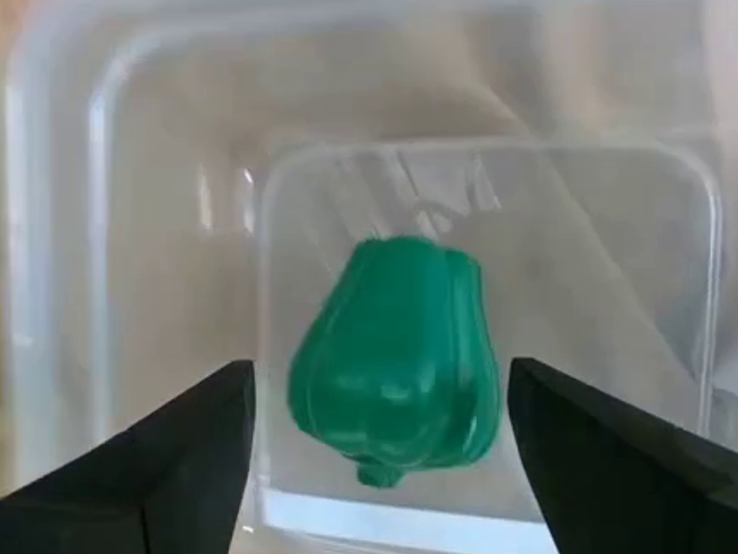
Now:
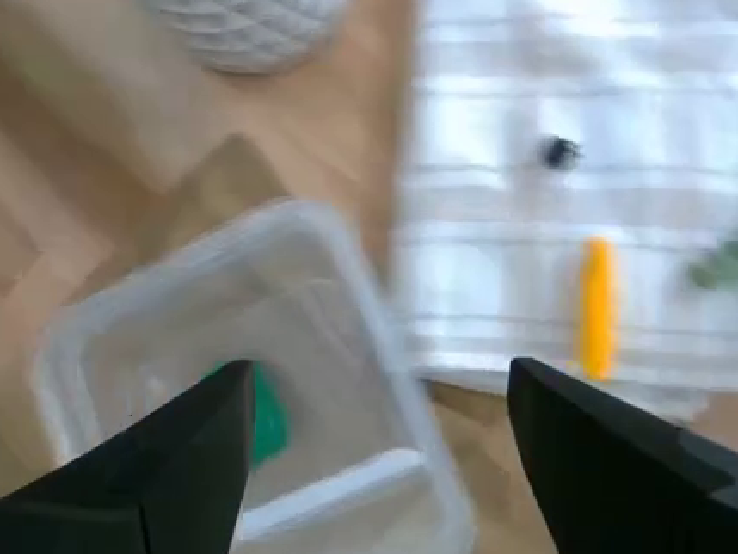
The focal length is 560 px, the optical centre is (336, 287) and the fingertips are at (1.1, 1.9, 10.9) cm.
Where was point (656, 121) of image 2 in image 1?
out of view
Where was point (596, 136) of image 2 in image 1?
out of view
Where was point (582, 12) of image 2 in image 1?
out of view
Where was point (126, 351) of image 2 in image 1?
[220, 118]
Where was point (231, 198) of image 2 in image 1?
out of view
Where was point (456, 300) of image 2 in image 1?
out of view
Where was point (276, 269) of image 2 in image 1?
[585, 76]
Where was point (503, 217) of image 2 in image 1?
out of view
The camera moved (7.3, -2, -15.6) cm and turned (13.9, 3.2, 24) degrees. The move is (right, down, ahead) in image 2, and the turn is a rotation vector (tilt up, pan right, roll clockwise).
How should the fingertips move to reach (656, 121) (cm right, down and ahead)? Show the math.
Same point in image 1: out of view, so can't triangulate
Estimated depth ≈ 27.3 cm
Right of the camera ≈ 15.8 cm
Down from the camera ≈ -8.2 cm
From the fingertips = (right, down, depth) - fingertips = (15.8, -8.2, 27.3) - (1.1, 1.9, 10.9) = (14.7, -10.1, 16.4) cm
Between the fingers? no
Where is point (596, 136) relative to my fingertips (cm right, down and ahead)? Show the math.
Same point in image 1: out of view, so can't triangulate
Estimated depth ≈ 27.7 cm
Right of the camera = (x - centre x) * depth / focal length = (596 - 336) * 27.7 / 560 = 12.9 cm
Down from the camera = (y - centre y) * depth / focal length = (136 - 287) * 27.7 / 560 = -7.5 cm
From the fingertips = (right, down, depth) - fingertips = (12.9, -7.5, 27.7) - (1.1, 1.9, 10.9) = (11.8, -9.4, 16.8) cm
Between the fingers? no
